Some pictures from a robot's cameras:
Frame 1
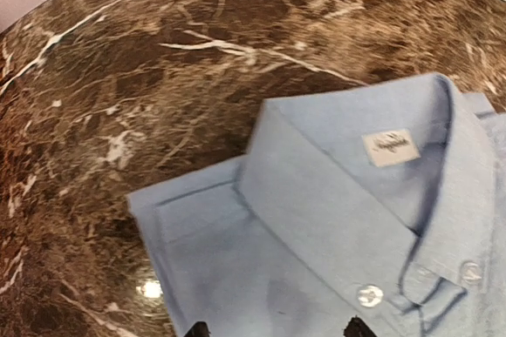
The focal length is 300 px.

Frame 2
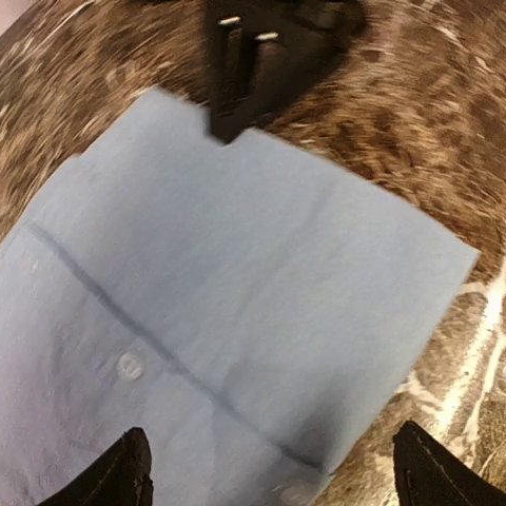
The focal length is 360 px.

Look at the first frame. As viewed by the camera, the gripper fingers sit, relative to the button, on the left.
